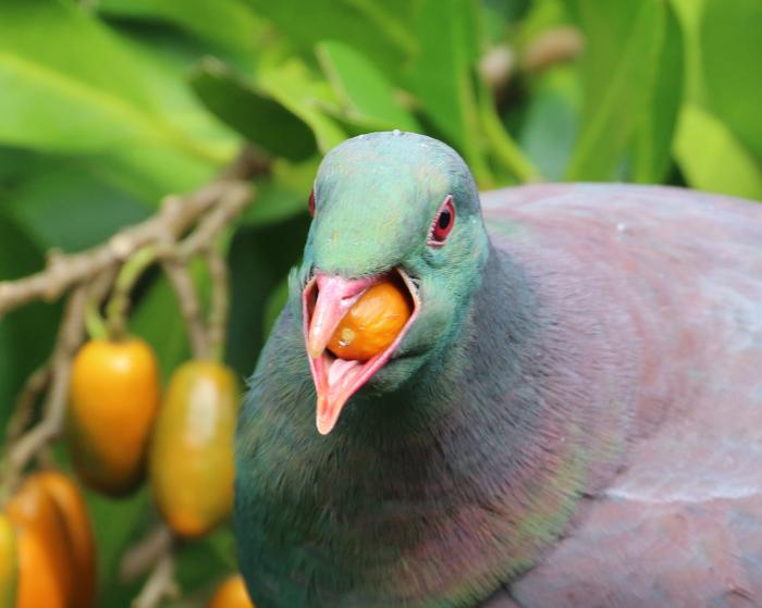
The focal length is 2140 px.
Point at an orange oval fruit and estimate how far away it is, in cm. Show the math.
Location: (195, 447)
Edge pixels: (186, 536), (204, 362)
Apparent size = √((204 - 186)² + (536 - 362)²) = 175 px
Actual size ≈ 3.9 cm
Depth = focal length · actual size / apparent size = 2140 · 3.9 / 175 = 47.7 cm
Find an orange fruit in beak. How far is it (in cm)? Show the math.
Location: (371, 323)
Edge pixels: (339, 357), (403, 287)
Apparent size = √((403 - 339)² + (357 - 287)²) = 95 px
Actual size ≈ 1.6 cm
Depth = focal length · actual size / apparent size = 2140 · 1.6 / 95 = 36.0 cm
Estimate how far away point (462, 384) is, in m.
0.392
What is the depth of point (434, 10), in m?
0.510
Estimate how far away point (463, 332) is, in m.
0.383
